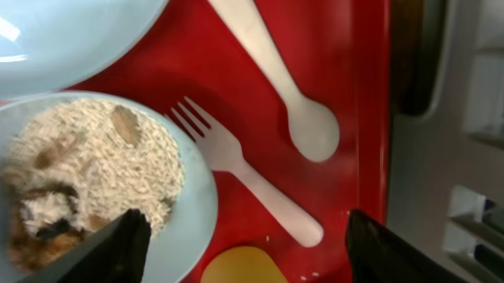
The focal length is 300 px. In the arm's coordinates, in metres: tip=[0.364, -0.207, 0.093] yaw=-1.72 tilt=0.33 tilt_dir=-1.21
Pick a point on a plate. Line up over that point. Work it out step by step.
Plate: pixel (56, 9)
Spot straight below the gripper: (203, 132)
Offset right in the image ≈ -0.068 m
Offset up in the image ≈ 0.069 m
Image right, in the arm's axes = (cos(yaw), sin(yaw)) = (cos(-1.72), sin(-1.72)) = (-0.149, -0.989)
Image up, in the arm's axes = (-sin(yaw), cos(yaw)) = (0.989, -0.149)
Move = offset right · image right + offset up · image up = -0.068 · (-0.149, -0.989) + 0.069 · (0.989, -0.149) = (0.078, 0.057) m
Goal = tip + move = (0.364, -0.207) + (0.078, 0.057) = (0.442, -0.150) m
Length of the move = √(0.078² + 0.057²) = 0.097 m
Already lined up (within 0.02 m)? 0.097 ≥ 0.02, so no
